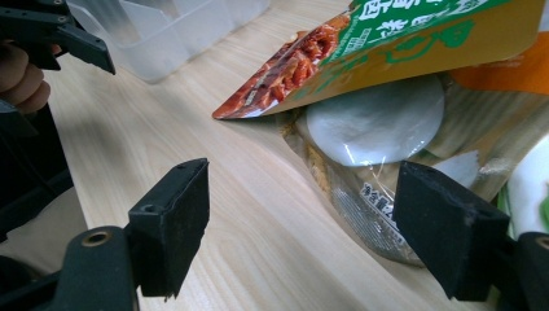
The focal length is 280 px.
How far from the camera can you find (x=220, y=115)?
0.258m

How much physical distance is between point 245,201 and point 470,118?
0.465 ft

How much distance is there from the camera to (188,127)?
0.265 metres

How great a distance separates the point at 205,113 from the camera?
0.895ft

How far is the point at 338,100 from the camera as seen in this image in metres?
0.188

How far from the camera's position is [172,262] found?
0.069 metres

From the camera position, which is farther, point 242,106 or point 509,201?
point 242,106

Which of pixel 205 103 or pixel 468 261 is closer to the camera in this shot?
pixel 468 261

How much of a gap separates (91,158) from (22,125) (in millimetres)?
104

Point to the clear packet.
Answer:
[376,123]

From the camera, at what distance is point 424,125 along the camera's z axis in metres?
0.156

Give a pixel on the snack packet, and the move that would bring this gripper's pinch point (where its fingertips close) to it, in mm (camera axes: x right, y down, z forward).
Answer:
(389, 46), offset (62, -76, 60)

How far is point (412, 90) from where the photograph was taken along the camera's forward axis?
0.559 ft

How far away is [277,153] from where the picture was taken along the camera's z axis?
0.709 ft

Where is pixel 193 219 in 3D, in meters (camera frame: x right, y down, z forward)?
(-0.024, 0.019, 0.083)

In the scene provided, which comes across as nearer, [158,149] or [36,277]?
[158,149]

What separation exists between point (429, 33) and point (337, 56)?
0.246ft

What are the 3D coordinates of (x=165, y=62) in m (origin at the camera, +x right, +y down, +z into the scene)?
(-0.125, -0.108, 0.322)

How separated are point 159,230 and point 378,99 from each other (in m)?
0.155
